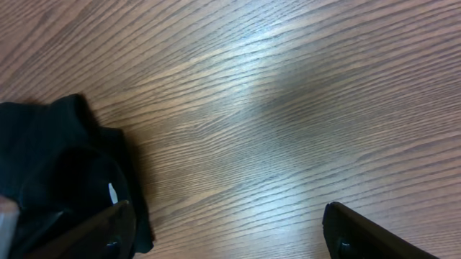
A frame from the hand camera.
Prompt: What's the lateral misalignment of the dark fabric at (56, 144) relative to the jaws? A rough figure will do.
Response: left 9 inches

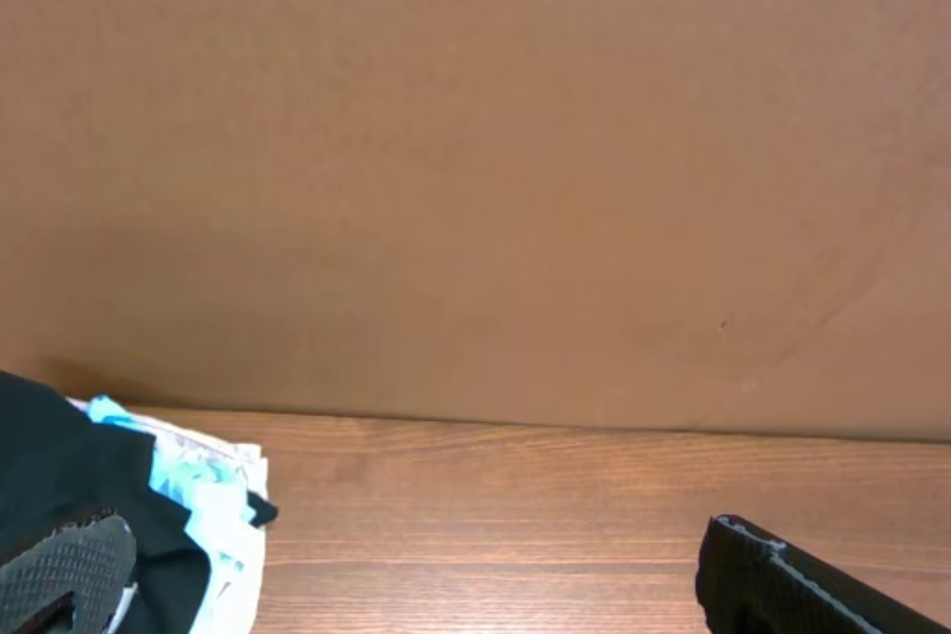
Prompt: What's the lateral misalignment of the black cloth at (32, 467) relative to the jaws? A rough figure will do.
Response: left 11 inches

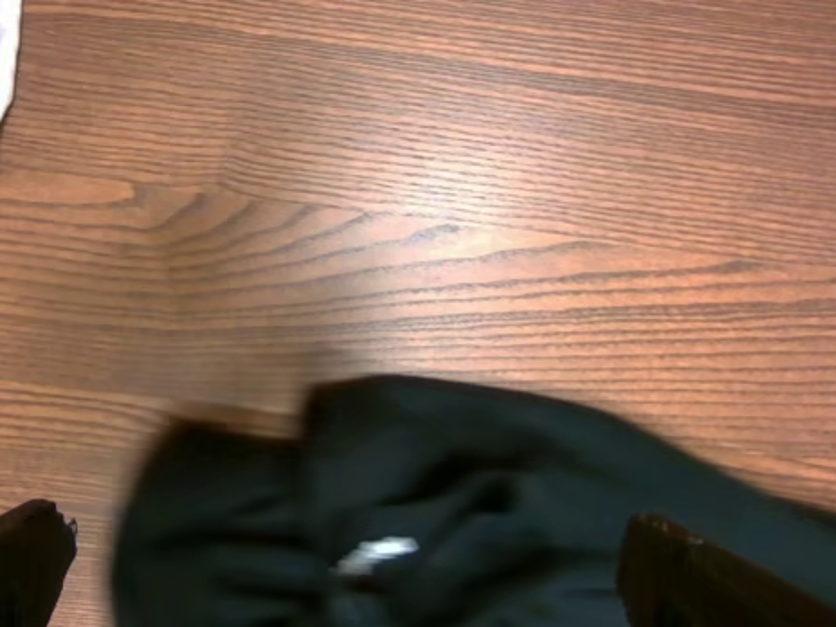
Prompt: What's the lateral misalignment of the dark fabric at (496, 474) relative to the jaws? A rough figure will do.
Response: right 4 inches

